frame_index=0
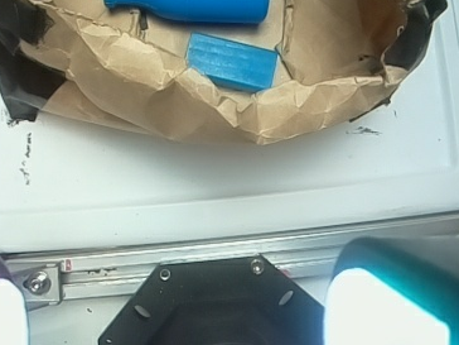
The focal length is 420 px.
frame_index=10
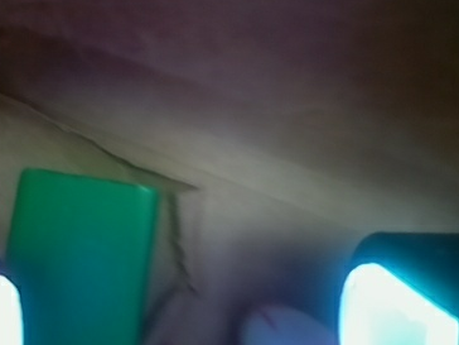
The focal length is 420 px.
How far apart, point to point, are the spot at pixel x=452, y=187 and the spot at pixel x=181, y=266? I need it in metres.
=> 0.075
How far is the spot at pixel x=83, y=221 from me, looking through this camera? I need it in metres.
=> 0.091
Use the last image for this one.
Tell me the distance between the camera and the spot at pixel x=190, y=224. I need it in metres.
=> 0.109
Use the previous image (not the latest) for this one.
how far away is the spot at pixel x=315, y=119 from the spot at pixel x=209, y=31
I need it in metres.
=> 0.137
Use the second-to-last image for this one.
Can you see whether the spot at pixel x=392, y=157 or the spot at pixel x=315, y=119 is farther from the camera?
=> spot at pixel x=392, y=157
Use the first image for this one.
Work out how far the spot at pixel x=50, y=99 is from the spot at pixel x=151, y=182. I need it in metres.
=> 0.092
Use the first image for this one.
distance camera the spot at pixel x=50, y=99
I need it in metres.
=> 0.235
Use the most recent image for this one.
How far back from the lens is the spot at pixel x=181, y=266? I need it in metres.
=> 0.108
